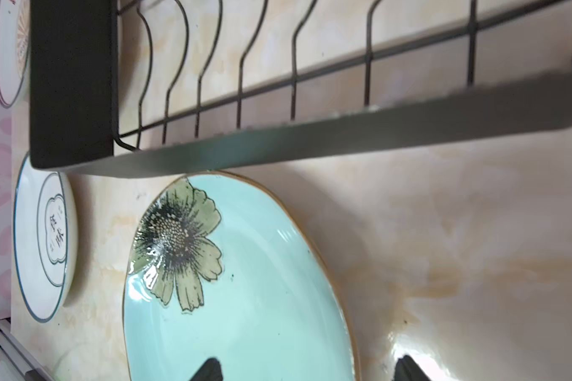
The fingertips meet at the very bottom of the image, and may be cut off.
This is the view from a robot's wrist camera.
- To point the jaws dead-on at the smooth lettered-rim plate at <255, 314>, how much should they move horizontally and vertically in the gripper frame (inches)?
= left: 1.1 and down: 1.4
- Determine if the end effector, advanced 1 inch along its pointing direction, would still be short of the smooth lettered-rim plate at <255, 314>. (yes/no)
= Yes
